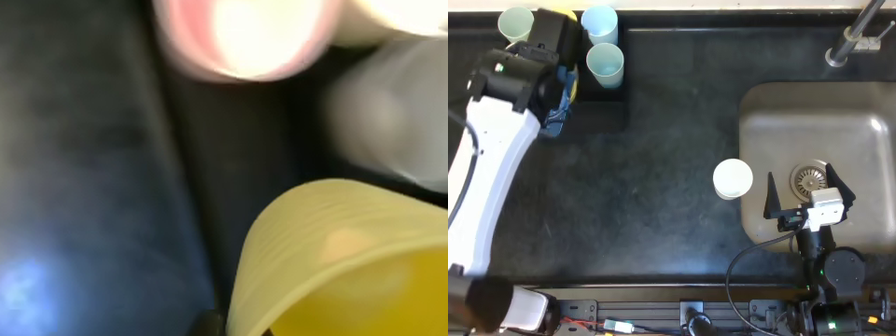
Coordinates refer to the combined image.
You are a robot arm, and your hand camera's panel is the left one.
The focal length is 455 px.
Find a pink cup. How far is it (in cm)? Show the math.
Pixel: (249, 9)
Opposite edges: (157, 16), (338, 16)
Apparent span = 338 - 157 = 181 px
Actual span ≈ 8.0 cm
Distance = focal length * actual span / apparent span = 455 * 8.0 / 181 = 20.1 cm
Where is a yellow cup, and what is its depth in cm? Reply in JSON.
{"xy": [438, 329], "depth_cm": 12.3}
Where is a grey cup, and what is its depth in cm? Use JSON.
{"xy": [424, 107], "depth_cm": 23.1}
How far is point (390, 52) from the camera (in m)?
0.228
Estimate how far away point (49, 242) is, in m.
0.274
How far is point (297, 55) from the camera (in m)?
0.201
